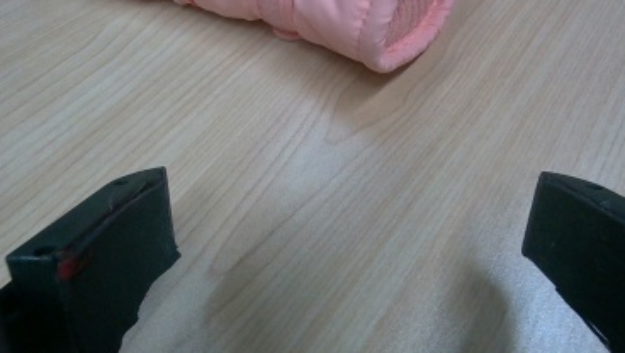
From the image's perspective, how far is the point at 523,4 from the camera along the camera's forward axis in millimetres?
164

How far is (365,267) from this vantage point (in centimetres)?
10.9

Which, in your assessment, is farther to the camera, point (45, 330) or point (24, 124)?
point (24, 124)

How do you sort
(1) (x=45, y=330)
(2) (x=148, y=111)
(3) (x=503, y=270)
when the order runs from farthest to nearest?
(2) (x=148, y=111) > (3) (x=503, y=270) > (1) (x=45, y=330)

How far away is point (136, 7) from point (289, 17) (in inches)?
3.64

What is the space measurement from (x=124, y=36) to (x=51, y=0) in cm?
6.0

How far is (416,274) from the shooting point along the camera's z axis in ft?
0.351

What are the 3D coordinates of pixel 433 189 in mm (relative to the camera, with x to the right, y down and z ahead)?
(40, 4, 120)

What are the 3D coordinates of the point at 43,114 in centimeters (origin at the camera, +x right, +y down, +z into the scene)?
(-11.1, -2.6, 15.2)

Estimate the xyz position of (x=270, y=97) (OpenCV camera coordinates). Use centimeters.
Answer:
(-1.7, -3.1, 14.7)

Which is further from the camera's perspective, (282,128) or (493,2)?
(493,2)

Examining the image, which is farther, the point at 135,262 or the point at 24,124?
the point at 24,124

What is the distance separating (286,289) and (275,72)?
90 millimetres

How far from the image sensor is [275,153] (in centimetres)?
13.3

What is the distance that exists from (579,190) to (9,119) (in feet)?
0.644

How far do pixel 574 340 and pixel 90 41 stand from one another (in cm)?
21.9

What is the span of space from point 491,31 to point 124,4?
17.8 centimetres

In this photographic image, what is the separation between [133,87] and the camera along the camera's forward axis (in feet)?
0.511

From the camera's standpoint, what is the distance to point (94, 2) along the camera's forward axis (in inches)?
7.51

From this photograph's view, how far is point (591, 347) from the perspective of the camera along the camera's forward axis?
0.309 feet

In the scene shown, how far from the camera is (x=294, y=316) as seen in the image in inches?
4.08

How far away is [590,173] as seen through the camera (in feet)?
0.390

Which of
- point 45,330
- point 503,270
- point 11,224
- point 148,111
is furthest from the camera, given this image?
point 148,111
